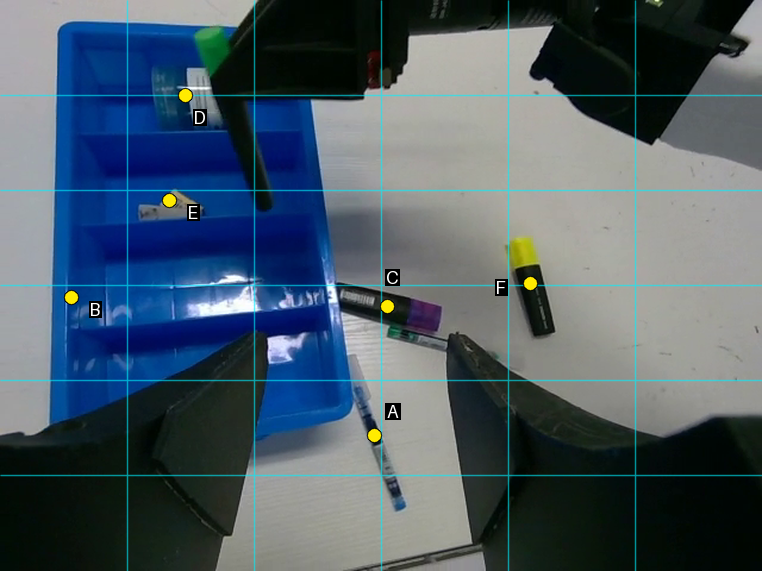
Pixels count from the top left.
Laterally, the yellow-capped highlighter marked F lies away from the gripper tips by 17 centimetres right.
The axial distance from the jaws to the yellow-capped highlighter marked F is 23 centimetres.
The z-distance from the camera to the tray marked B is 33 centimetres.
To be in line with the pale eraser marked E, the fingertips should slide 18 centimetres left.
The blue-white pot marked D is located 35 centimetres from the end effector's fingertips.
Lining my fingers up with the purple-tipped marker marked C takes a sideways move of 2 centimetres right.
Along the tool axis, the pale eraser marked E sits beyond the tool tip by 25 centimetres.
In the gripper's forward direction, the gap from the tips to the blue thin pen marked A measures 8 centimetres.
